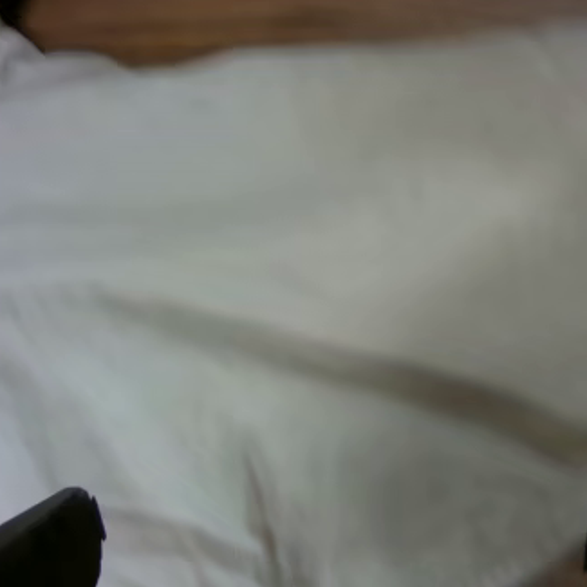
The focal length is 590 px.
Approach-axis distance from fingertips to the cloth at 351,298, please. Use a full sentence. The approach-axis offset between the TCP and the cloth at 351,298 is 14.7 cm.
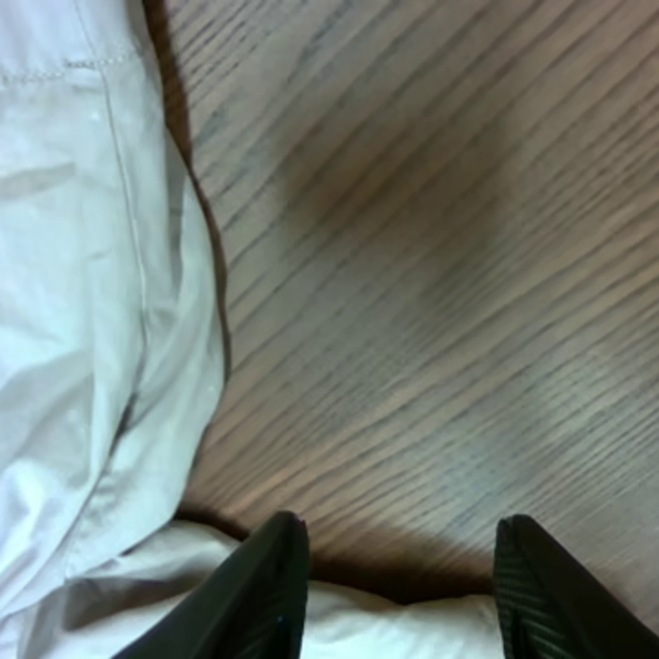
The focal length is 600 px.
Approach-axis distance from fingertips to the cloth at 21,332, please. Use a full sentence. The approach-axis offset between the TCP and the cloth at 21,332 is 13.3 cm.
